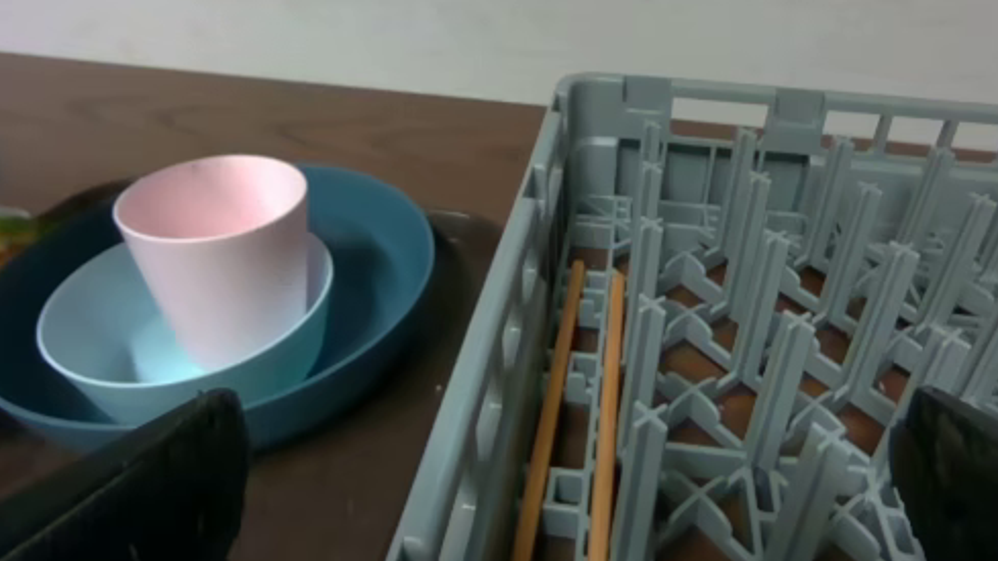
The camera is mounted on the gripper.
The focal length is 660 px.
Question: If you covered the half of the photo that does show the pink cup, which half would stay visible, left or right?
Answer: right

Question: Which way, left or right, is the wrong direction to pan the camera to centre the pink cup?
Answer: right

